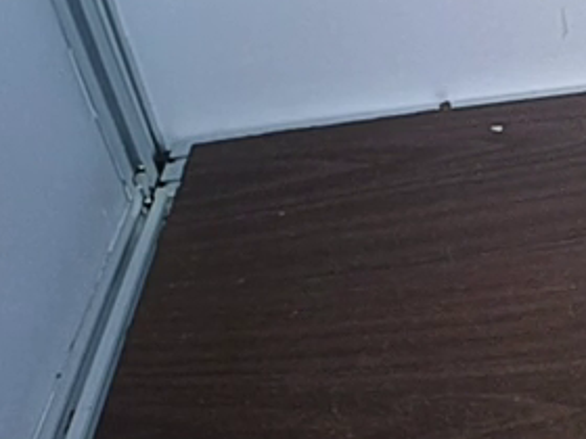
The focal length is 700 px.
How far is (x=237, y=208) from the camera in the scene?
408mm

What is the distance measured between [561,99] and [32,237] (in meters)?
0.33

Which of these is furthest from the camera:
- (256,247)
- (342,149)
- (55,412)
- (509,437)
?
(342,149)

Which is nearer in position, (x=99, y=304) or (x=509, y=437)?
(x=509, y=437)

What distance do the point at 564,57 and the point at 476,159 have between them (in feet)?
0.38

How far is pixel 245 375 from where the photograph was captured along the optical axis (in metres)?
0.30

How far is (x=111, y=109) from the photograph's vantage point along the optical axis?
45.2cm

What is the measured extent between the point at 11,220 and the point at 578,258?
10.83 inches

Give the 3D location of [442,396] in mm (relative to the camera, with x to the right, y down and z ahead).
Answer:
(60, 71, 274)

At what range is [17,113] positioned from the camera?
0.35m

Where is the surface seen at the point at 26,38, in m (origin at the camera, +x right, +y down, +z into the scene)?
(-0.148, -0.101, 0.364)

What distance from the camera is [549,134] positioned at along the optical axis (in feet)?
1.32

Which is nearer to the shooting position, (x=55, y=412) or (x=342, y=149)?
(x=55, y=412)

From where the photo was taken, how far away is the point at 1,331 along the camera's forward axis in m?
0.30

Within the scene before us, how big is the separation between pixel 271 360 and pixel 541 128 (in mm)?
224

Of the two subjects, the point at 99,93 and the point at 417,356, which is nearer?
the point at 417,356

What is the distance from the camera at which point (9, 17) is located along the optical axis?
34.8 centimetres

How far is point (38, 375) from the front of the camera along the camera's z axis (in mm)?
323

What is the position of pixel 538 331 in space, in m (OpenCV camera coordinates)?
(0.106, 0.048, 0.289)

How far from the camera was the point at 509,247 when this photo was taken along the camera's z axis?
33.4 cm

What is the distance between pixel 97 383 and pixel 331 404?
113 millimetres

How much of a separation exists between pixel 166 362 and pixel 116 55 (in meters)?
0.22

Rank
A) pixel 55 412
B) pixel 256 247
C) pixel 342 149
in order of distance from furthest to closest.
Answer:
pixel 342 149
pixel 256 247
pixel 55 412
